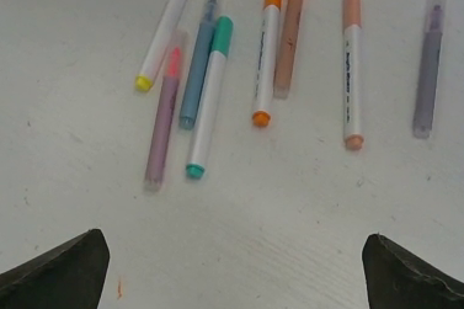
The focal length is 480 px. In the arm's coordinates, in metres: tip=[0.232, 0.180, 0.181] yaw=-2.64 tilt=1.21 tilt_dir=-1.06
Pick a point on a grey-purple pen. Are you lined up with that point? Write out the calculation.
Grey-purple pen: at (156, 163)
Spot straight below the gripper: (250, 299)
Gap right in the image ~ -0.064 m
Gap up in the image ~ 0.089 m
Image right, in the arm's axes = (cos(yaw), sin(yaw)) = (cos(-2.64), sin(-2.64)) = (-0.877, -0.481)
Image up, in the arm's axes = (-sin(yaw), cos(yaw)) = (0.481, -0.877)
Move = gap right * image right + gap up * image up = -0.064 * (-0.877, -0.481) + 0.089 * (0.481, -0.877) = (0.099, -0.047) m
New position = tip + move = (0.232, 0.180) + (0.099, -0.047) = (0.331, 0.133) m
Length of the move = sqrt(0.099**2 + (-0.047)**2) = 0.110 m
Lined up (within 0.02 m)? 0.110 >= 0.02, so no
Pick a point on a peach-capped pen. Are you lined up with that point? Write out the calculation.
Peach-capped pen: at (287, 49)
Spot straight below the gripper: (250, 299)
Gap right in the image ~ 0.024 m
Gap up in the image ~ 0.174 m
Image right, in the arm's axes = (cos(yaw), sin(yaw)) = (cos(-2.64), sin(-2.64)) = (-0.877, -0.481)
Image up, in the arm's axes = (-sin(yaw), cos(yaw)) = (0.481, -0.877)
Move = gap right * image right + gap up * image up = 0.024 * (-0.877, -0.481) + 0.174 * (0.481, -0.877) = (0.063, -0.164) m
New position = tip + move = (0.232, 0.180) + (0.063, -0.164) = (0.295, 0.016) m
Length of the move = sqrt(0.063**2 + (-0.164)**2) = 0.176 m
Lined up (within 0.02 m)? 0.176 >= 0.02, so no
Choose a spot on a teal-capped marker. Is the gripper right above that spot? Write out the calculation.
Teal-capped marker: at (219, 52)
Spot straight below the gripper: (250, 299)
Gap right in the image ~ -0.023 m
Gap up in the image ~ 0.171 m
Image right, in the arm's axes = (cos(yaw), sin(yaw)) = (cos(-2.64), sin(-2.64)) = (-0.877, -0.481)
Image up, in the arm's axes = (-sin(yaw), cos(yaw)) = (0.481, -0.877)
Move = gap right * image right + gap up * image up = -0.023 * (-0.877, -0.481) + 0.171 * (0.481, -0.877) = (0.102, -0.139) m
New position = tip + move = (0.232, 0.180) + (0.102, -0.139) = (0.334, 0.041) m
Length of the move = sqrt(0.102**2 + (-0.139)**2) = 0.172 m
Lined up (within 0.02 m)? 0.172 >= 0.02, so no
